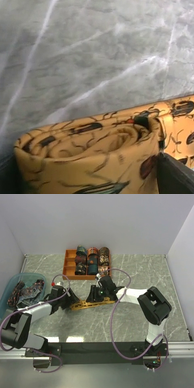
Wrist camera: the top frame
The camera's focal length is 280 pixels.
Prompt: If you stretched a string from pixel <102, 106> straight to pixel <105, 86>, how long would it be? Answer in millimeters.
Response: 13 mm

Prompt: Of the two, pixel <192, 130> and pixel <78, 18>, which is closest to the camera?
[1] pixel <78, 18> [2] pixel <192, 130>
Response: 1

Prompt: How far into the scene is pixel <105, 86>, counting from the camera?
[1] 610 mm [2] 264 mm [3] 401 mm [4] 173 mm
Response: 4

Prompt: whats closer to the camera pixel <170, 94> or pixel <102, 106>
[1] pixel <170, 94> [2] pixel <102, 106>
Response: 2

